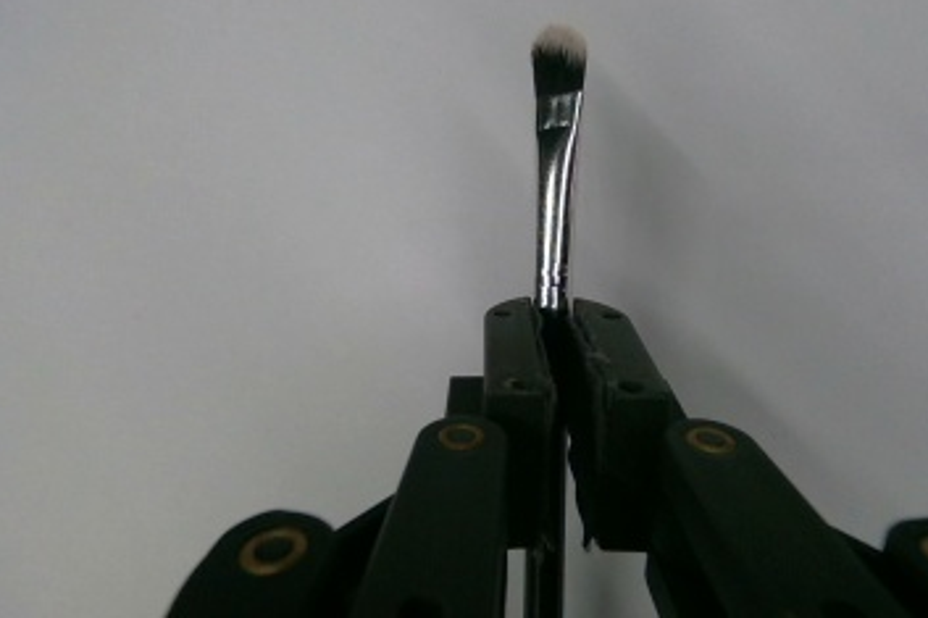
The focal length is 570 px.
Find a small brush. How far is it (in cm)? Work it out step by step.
Location: (558, 46)
Opposite edges: (558, 27), (558, 314)
Apparent size = 314 − 27 = 287 px
Physical size ≈ 4.4 cm
Distance from the camera = focal length × physical size ÷ apparent size = 570 × 4.4 ÷ 287 = 8.7 cm
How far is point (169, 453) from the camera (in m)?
0.141
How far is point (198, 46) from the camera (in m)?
0.162
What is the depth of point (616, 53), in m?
0.146
